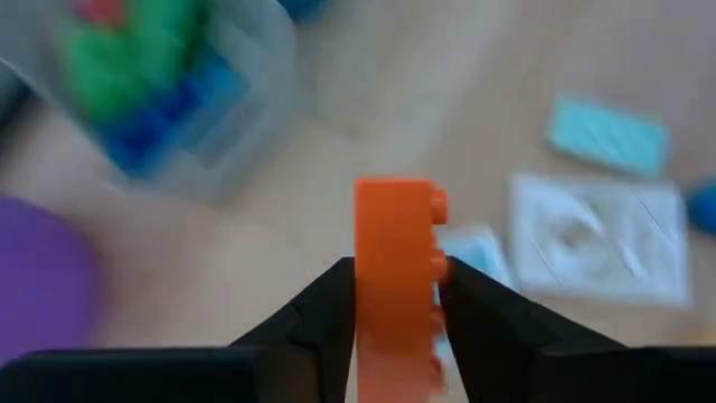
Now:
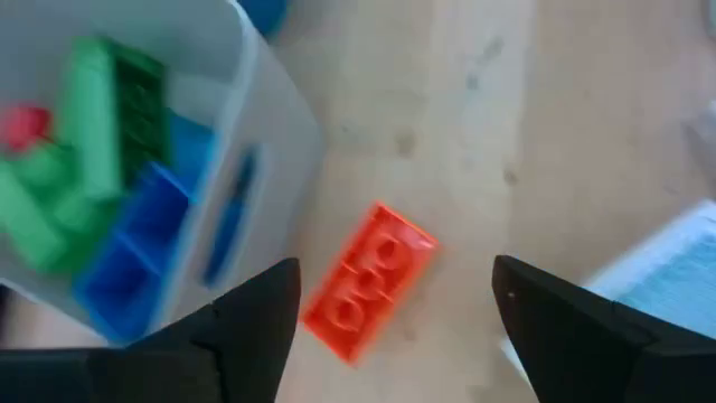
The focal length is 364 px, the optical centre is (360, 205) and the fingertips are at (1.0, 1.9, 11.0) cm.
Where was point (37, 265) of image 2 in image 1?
[91, 107]
